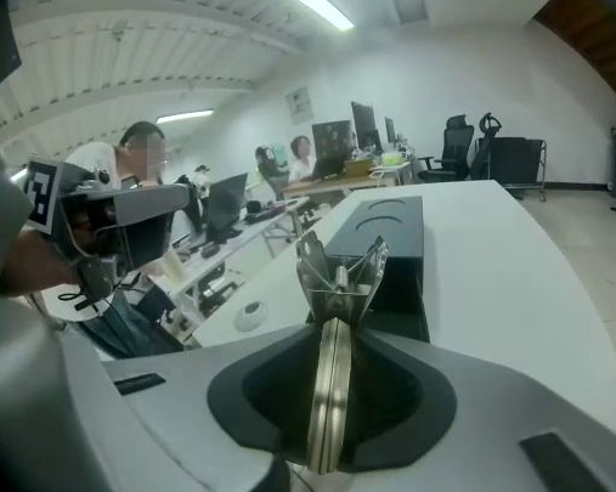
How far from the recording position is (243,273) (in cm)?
225.1

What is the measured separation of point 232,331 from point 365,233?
29.2 cm

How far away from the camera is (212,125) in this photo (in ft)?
14.572

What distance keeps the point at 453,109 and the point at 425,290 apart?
353.7cm

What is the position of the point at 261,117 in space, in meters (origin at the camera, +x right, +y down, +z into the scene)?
(-1.130, -2.885, 3.617)

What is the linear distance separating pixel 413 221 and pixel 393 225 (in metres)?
0.038

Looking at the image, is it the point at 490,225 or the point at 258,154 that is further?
the point at 258,154

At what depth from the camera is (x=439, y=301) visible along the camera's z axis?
22.7 cm

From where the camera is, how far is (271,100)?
330.9 centimetres

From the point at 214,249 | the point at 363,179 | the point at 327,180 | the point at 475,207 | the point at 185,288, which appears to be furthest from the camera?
the point at 327,180

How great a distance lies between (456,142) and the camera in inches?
73.05

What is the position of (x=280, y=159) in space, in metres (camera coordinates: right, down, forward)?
(-0.408, -1.178, 2.383)

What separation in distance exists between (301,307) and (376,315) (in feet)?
0.408

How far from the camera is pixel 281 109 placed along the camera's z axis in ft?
10.951

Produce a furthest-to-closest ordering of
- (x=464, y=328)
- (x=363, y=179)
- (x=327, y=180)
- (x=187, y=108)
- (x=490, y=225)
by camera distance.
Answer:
(x=187, y=108) → (x=327, y=180) → (x=363, y=179) → (x=490, y=225) → (x=464, y=328)

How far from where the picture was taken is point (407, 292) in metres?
0.230

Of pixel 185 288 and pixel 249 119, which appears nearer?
pixel 185 288

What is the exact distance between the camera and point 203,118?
4444 mm

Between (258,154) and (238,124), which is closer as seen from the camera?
(258,154)

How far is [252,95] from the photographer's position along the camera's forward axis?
3.421 m

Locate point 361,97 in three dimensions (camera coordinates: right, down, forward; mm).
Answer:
(870, -2627, 2572)

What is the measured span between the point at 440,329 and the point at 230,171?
5.828 m

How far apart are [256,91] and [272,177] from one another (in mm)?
2797
